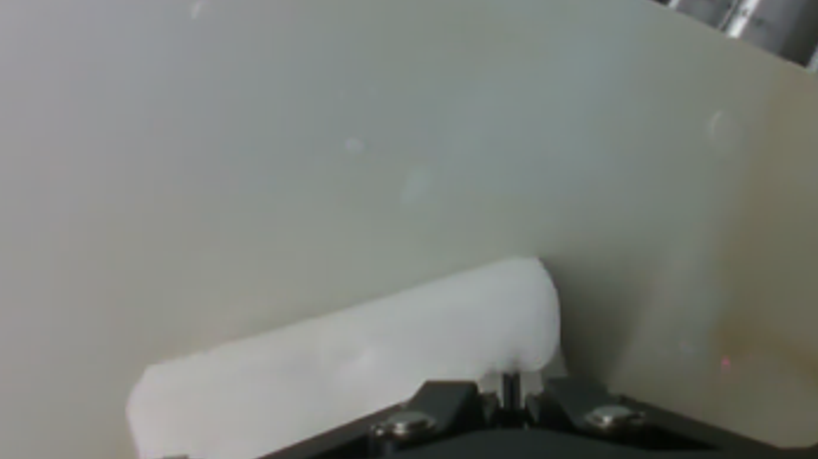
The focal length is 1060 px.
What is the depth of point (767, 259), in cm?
27.7
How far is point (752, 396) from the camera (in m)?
0.279
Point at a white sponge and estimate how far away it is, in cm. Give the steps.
Pixel: (225, 403)
Edge pixels: (132, 433), (556, 307)
Size in pixels = √((556 − 132)² + (433 − 307)²) = 442 px
Real size ≈ 11.0 cm
Depth = focal length × real size ÷ size in pixels = 1060 × 11.0 ÷ 442 = 26.4 cm
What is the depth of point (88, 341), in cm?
28.1
